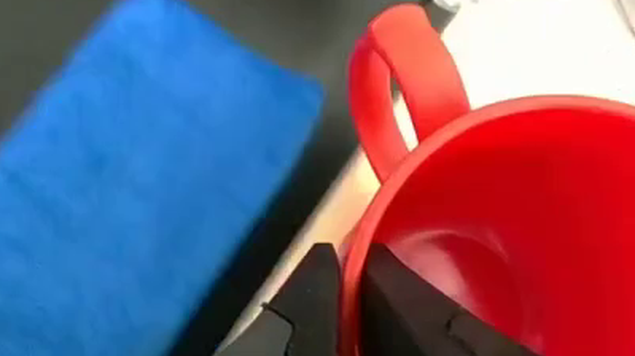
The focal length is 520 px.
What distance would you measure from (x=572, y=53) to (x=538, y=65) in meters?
0.019

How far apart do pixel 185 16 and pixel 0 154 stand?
133 mm

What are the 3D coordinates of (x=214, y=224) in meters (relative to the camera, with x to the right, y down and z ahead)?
(-0.061, 0.028, 0.301)

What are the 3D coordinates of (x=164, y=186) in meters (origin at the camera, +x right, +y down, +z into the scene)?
(-0.089, 0.005, 0.298)

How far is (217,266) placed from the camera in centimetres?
29.8

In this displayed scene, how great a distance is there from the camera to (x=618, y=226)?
12.3 centimetres

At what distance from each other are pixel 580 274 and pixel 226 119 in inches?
8.90

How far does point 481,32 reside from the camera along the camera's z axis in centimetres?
20.5

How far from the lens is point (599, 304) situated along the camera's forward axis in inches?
5.08

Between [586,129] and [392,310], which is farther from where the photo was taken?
[586,129]

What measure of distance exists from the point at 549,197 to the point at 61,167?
0.253 metres

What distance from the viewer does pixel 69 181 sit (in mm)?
283

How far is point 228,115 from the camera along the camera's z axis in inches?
12.37

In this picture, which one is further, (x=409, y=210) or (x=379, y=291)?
(x=409, y=210)

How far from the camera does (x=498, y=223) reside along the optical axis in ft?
0.455

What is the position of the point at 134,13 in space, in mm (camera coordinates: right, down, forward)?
(-110, -99, 305)

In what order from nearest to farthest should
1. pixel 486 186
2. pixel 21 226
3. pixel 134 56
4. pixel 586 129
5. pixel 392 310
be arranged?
pixel 392 310 → pixel 586 129 → pixel 486 186 → pixel 21 226 → pixel 134 56

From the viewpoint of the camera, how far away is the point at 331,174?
1.105 feet

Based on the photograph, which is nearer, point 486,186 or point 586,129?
point 586,129

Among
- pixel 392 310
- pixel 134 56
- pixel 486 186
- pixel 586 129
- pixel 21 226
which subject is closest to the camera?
pixel 392 310

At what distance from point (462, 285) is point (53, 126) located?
0.244m

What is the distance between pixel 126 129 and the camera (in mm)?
296

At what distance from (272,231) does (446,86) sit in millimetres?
230
